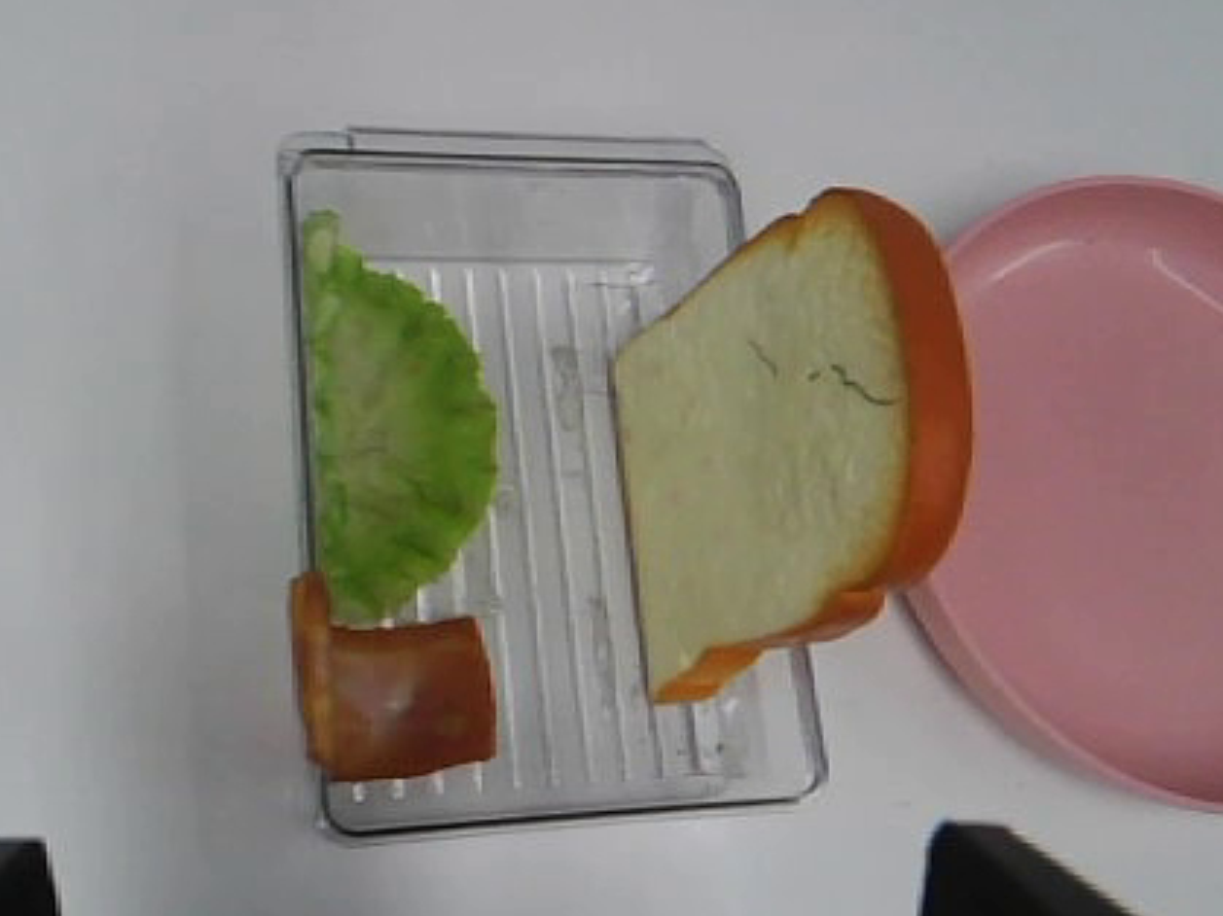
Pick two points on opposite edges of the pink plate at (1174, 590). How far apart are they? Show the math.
True span ≈ 20.3 cm
Opposite edges: (1167, 182), (1167, 797)
Span in pixels = 797 - 182 = 615 px
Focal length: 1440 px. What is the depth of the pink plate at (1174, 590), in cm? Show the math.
Depth = focal length * true span / span in pixels = 1440 * 20.3 / 615 = 47.5 cm
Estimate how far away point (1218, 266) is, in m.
0.497
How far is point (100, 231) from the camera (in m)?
0.424
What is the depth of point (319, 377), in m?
0.410
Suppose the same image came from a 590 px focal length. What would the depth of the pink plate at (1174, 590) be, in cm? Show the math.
Depth = focal length * true span / span in pixels = 590 * 20.3 / 615 = 19.5 cm
